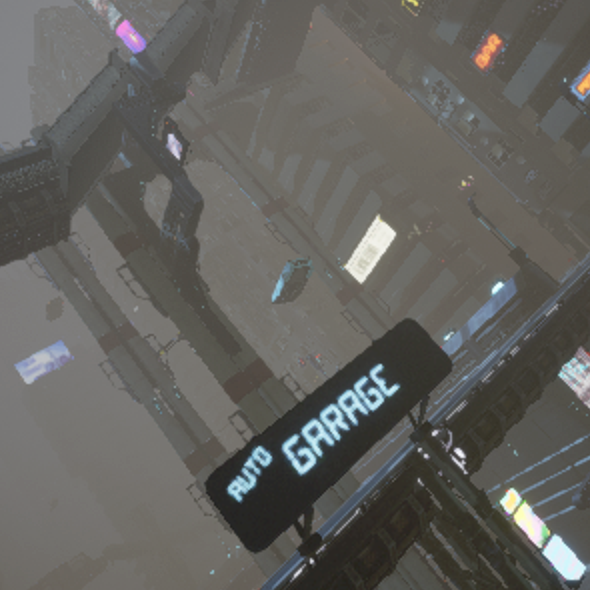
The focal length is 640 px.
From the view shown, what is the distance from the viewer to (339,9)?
45.2 metres

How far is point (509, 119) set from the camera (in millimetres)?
40813

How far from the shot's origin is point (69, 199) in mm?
28245

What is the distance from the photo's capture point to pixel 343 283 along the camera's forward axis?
4842cm

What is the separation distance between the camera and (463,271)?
2012 inches

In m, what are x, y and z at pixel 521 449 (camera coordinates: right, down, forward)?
(13.03, 8.55, 37.24)

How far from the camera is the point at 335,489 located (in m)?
30.1

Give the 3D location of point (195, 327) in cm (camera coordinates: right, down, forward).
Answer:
(-457, 126, 3137)

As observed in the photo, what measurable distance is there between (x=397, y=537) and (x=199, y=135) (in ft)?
131

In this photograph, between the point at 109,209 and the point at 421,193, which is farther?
the point at 421,193

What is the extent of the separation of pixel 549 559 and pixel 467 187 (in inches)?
1612

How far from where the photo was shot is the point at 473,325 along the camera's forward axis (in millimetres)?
36050

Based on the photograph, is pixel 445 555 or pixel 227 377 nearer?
pixel 445 555

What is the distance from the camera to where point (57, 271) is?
4267 centimetres

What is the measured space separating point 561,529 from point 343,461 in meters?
27.0

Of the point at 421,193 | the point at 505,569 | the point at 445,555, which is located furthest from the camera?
the point at 421,193

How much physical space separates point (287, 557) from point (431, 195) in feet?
101

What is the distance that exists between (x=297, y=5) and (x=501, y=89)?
51.3ft

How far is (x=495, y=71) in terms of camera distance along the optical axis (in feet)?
121

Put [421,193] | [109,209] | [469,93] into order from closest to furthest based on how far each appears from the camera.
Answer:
[109,209] → [469,93] → [421,193]

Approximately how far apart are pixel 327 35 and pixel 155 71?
37434 millimetres

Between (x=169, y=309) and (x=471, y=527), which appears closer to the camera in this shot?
(x=471, y=527)

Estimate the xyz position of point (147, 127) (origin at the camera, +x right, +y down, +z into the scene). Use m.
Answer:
(-6.54, -7.65, 28.54)
